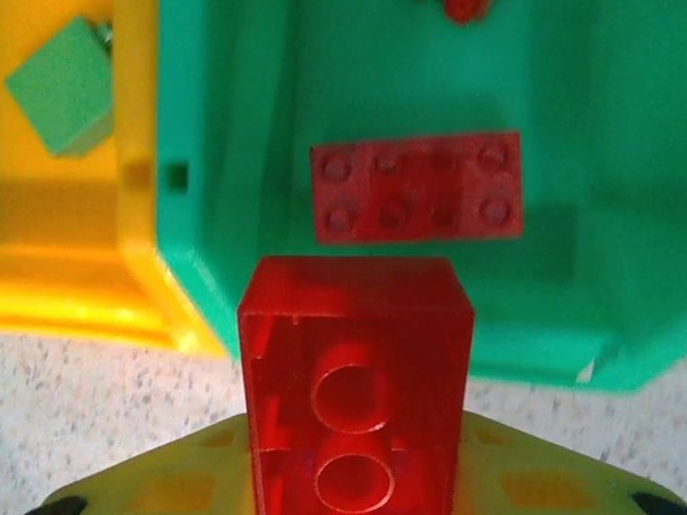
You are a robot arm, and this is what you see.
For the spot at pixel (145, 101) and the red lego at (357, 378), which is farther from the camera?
It's the spot at pixel (145, 101).
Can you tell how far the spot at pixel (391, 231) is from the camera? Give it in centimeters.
Its depth is about 15.7 cm.
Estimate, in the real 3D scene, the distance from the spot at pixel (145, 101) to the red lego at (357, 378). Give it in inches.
I get 2.9 in.
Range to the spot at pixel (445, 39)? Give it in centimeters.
Depth: 16.6 cm.
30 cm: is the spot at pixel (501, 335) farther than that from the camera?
No
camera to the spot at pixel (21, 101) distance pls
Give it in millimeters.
About 175 mm from the camera.
